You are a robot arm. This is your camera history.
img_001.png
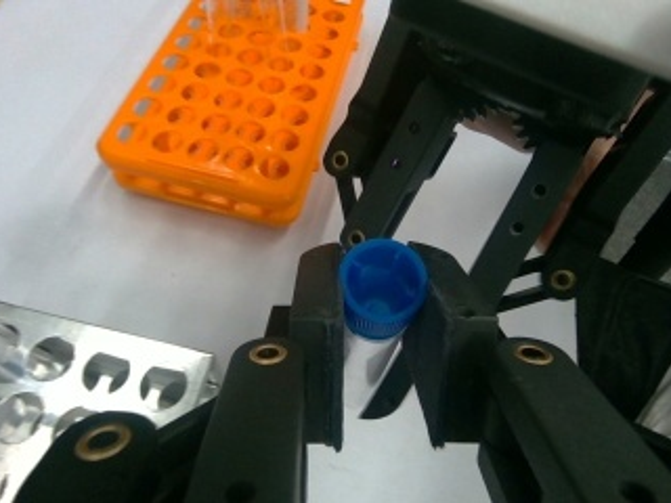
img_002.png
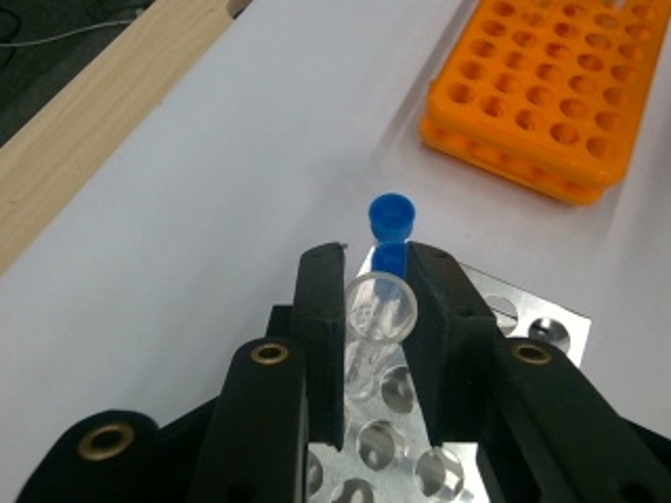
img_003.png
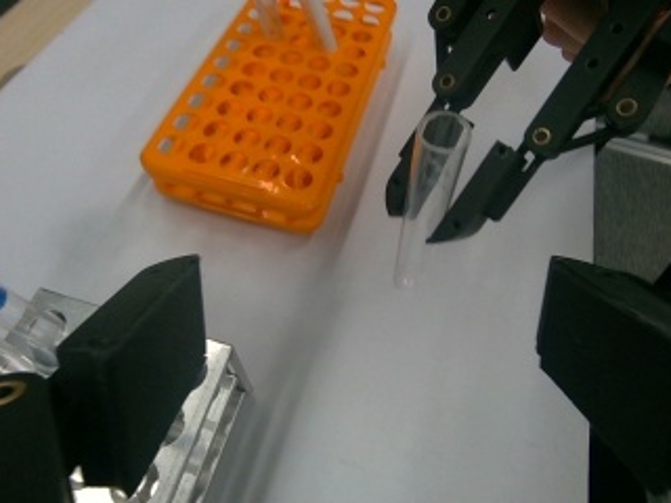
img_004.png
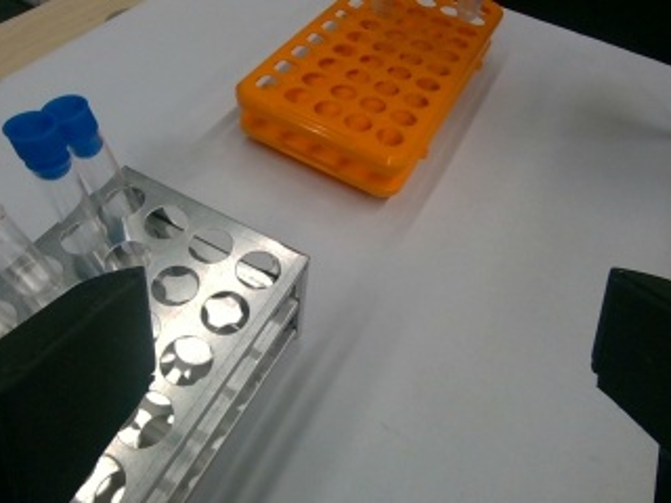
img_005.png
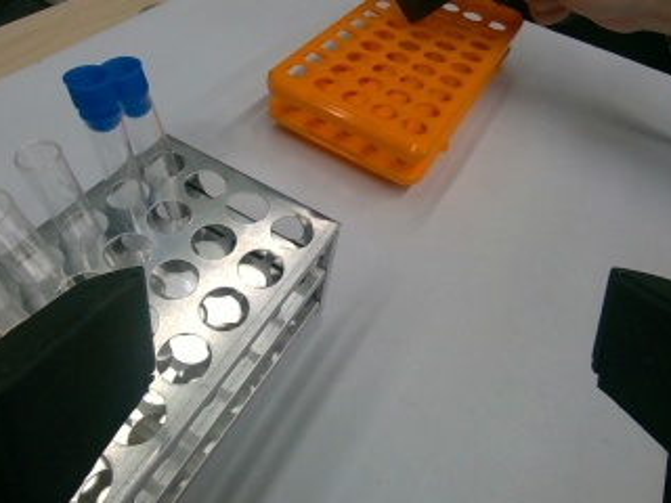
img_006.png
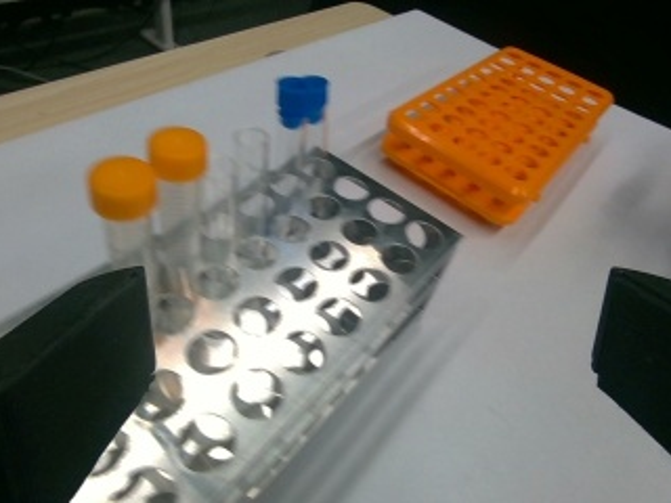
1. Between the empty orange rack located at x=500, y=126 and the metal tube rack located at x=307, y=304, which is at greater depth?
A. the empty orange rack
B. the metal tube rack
A. the empty orange rack
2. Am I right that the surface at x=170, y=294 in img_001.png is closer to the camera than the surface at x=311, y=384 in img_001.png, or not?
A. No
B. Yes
A. No
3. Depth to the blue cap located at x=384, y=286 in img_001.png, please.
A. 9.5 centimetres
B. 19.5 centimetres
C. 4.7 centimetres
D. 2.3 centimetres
A. 9.5 centimetres
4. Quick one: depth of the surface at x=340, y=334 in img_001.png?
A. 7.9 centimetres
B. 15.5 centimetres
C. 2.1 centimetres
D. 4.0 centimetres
A. 7.9 centimetres
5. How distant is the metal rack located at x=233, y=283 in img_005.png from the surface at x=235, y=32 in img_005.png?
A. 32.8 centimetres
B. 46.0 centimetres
A. 32.8 centimetres
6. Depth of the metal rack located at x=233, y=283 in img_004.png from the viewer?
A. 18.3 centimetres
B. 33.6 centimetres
A. 18.3 centimetres
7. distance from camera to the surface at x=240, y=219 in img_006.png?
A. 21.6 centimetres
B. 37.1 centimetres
A. 21.6 centimetres
